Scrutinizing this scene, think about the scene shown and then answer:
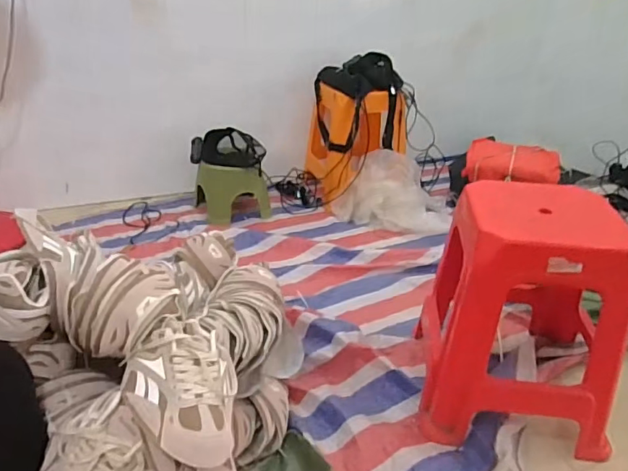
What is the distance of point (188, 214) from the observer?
1.90m

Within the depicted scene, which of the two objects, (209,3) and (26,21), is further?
(209,3)

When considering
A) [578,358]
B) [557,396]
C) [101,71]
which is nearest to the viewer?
[557,396]

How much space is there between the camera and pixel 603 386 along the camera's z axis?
987mm

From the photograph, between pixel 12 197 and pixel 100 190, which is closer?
pixel 12 197

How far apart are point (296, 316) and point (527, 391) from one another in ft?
1.81

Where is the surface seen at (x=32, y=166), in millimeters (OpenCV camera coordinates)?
(-1015, -248, 1821)

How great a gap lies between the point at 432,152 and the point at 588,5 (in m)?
0.81

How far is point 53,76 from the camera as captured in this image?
1774 millimetres

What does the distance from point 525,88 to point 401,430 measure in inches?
71.22

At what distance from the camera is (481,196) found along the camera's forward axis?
103.7cm

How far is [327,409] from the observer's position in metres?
1.11

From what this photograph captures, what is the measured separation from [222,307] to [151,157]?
1273 millimetres

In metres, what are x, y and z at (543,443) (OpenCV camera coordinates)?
(0.482, 0.439, 1.065)

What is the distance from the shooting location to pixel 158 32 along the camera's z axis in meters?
1.90

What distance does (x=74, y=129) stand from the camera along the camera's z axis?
1.88 meters

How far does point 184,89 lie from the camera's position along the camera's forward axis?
2.03 metres

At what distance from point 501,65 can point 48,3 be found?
6.167 feet

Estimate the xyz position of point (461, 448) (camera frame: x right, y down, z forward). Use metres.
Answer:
(0.311, 0.449, 1.067)

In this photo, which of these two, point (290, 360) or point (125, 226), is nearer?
point (290, 360)

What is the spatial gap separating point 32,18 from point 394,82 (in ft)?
4.05

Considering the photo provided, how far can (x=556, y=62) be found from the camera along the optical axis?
216.8 cm

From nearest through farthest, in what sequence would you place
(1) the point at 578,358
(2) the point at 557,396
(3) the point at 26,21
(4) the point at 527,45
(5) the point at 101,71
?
1. (2) the point at 557,396
2. (1) the point at 578,358
3. (3) the point at 26,21
4. (5) the point at 101,71
5. (4) the point at 527,45
